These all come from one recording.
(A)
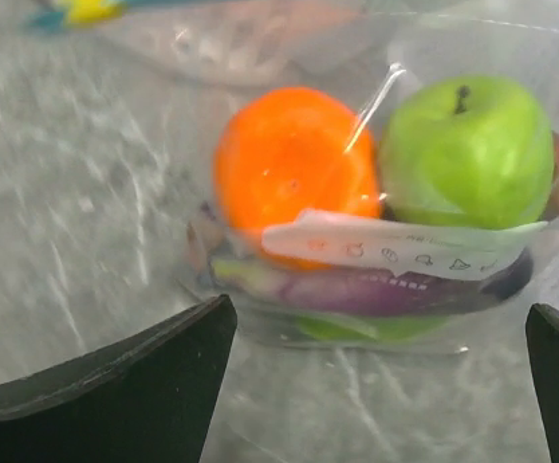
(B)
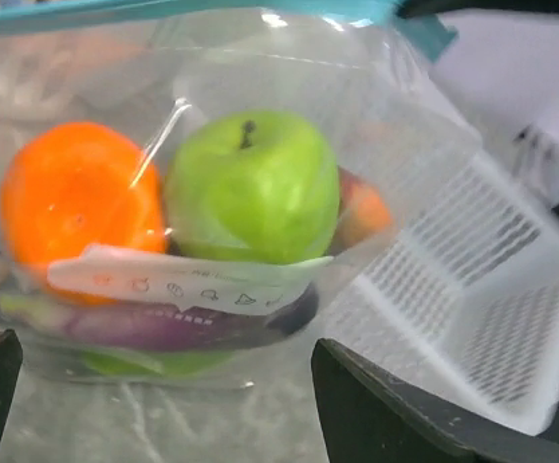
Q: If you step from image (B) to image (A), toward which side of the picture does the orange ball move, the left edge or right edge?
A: right edge
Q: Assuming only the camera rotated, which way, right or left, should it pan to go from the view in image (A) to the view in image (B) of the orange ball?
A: right
